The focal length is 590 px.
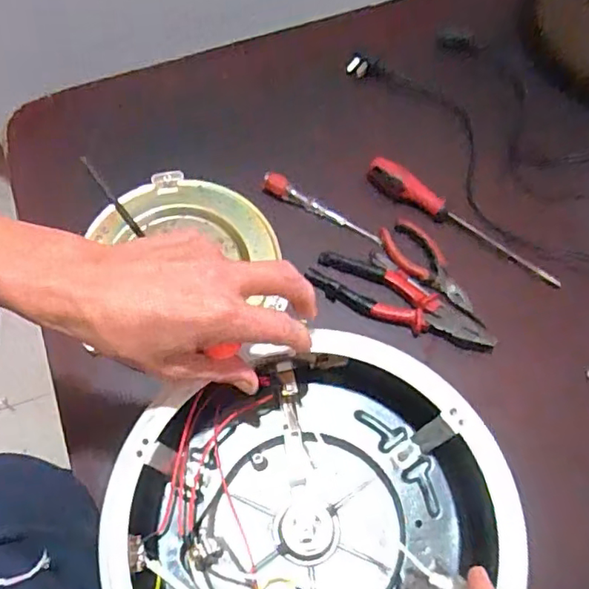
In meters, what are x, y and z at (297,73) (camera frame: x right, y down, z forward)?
(0.002, -0.289, 0.791)

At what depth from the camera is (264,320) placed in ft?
1.16

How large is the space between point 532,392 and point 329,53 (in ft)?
1.58

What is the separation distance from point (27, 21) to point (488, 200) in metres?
0.91

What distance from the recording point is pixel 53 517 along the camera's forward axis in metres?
0.46

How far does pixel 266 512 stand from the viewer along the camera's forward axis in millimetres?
459

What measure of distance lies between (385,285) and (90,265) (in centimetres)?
39.6

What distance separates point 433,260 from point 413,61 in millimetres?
276

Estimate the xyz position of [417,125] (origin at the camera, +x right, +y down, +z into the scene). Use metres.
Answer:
(0.159, -0.219, 0.792)

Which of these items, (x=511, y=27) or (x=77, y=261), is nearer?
(x=77, y=261)

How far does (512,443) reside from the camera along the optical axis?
0.63 m

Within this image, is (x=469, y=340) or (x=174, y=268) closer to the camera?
(x=174, y=268)

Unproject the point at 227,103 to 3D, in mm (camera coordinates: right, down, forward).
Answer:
(-91, -256, 806)

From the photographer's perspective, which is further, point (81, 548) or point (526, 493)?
point (526, 493)

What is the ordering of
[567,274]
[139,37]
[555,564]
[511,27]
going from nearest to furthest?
1. [555,564]
2. [567,274]
3. [511,27]
4. [139,37]

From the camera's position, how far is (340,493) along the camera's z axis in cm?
46.5

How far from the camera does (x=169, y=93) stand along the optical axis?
0.80 metres

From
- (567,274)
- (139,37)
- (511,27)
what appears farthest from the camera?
(139,37)

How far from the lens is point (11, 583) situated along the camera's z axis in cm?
34.5

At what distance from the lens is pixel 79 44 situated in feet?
3.88

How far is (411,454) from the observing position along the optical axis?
453 mm

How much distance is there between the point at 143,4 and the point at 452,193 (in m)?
0.74

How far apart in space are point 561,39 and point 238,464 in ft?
2.13
